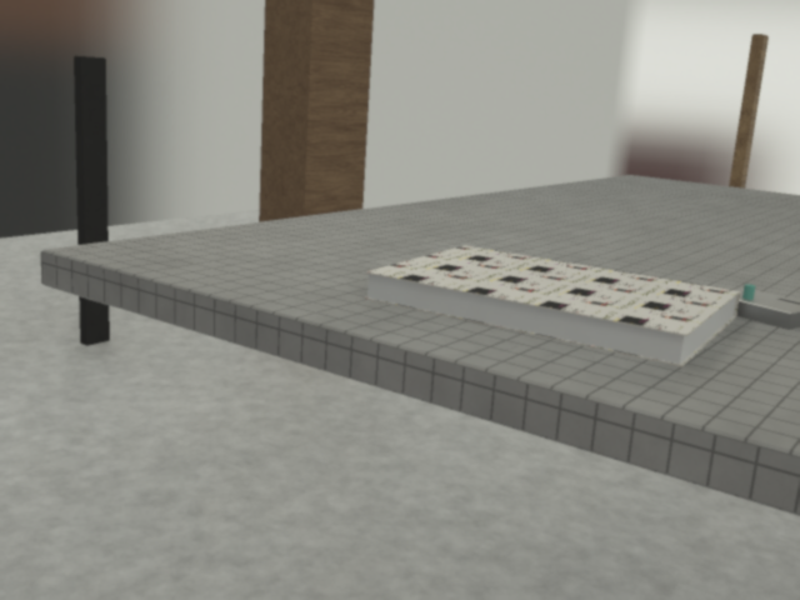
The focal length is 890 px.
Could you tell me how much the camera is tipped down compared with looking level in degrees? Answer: 14
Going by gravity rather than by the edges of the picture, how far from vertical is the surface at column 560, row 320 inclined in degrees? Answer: 0
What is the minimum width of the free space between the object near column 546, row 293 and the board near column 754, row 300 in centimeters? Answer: 0.4
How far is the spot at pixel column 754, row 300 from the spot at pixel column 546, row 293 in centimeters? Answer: 16.9
